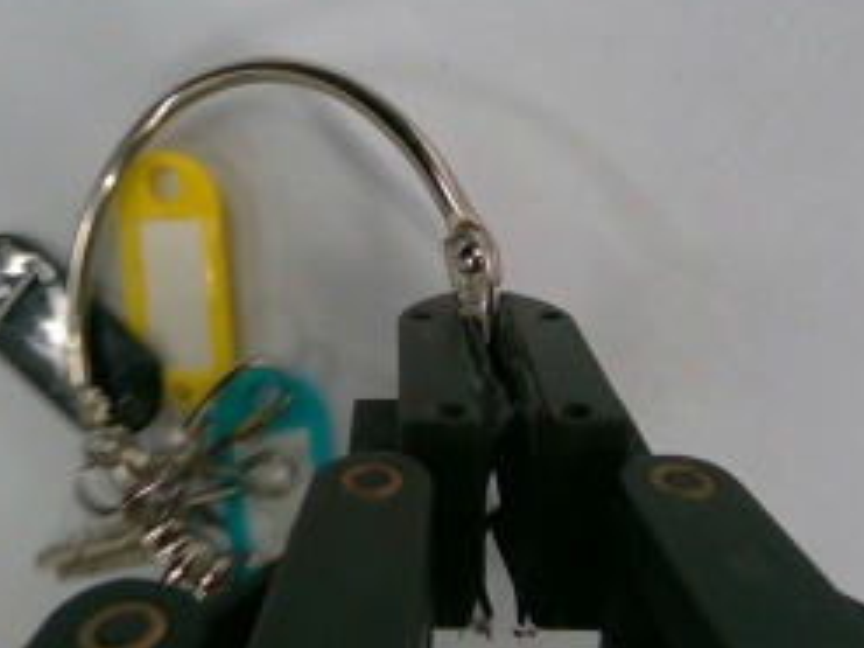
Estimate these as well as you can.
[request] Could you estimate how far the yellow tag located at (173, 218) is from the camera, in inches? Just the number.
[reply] 5.5
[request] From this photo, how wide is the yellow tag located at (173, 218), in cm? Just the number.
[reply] 2.0
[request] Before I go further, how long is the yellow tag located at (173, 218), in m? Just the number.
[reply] 0.048
